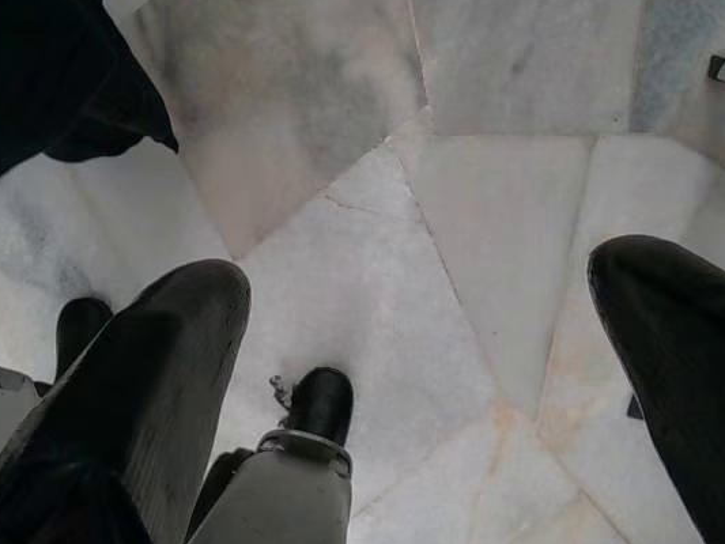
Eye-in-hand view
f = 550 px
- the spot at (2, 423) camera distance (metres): 0.386
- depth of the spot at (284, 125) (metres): 0.643
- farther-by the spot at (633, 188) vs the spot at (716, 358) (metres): 0.583
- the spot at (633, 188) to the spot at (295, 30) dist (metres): 0.434
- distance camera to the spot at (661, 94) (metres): 0.651
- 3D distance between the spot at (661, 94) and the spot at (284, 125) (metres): 0.441
